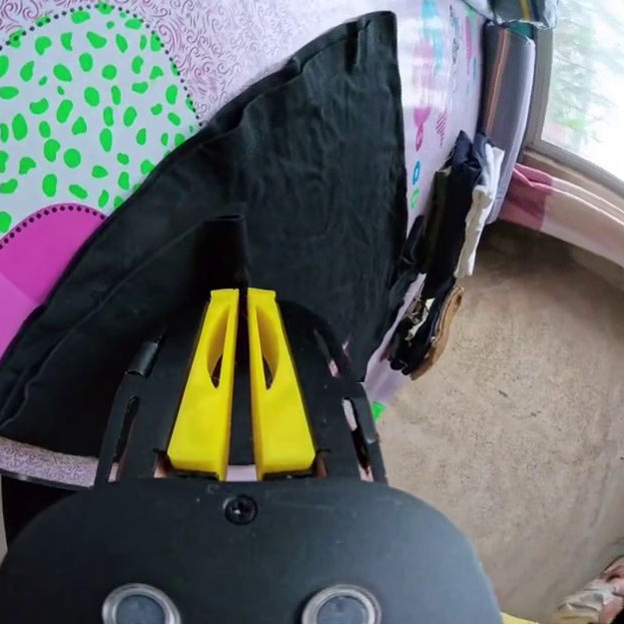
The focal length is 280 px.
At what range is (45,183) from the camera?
2.92 inches

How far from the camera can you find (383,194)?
37.8 centimetres

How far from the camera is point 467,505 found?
1.053m

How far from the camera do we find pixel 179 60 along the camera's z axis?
0.095 metres

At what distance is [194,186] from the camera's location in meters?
0.141

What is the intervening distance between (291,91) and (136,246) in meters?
0.149

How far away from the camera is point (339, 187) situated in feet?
0.897

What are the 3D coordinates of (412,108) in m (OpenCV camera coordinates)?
(0.174, -0.310, 0.361)

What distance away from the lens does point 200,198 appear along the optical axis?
0.148 meters

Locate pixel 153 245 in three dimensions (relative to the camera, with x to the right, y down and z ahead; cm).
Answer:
(-8.6, -3.7, 13.4)

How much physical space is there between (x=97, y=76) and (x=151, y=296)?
12.2 centimetres

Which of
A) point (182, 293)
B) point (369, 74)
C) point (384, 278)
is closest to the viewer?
point (182, 293)

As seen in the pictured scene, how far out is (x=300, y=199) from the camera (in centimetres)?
22.8

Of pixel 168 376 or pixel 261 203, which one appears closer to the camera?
pixel 168 376

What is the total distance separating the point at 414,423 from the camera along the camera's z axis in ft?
4.387

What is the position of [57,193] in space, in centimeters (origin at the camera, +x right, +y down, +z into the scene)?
(-10.9, -5.3, 8.1)

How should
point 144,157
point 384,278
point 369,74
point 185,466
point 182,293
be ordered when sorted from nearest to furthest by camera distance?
point 185,466
point 144,157
point 182,293
point 369,74
point 384,278

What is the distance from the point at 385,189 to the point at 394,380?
1243mm

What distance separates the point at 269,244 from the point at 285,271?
4.1cm

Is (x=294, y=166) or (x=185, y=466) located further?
(x=294, y=166)

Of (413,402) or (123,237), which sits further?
(413,402)

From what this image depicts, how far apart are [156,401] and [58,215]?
0.100m

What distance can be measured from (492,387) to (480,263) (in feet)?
2.842
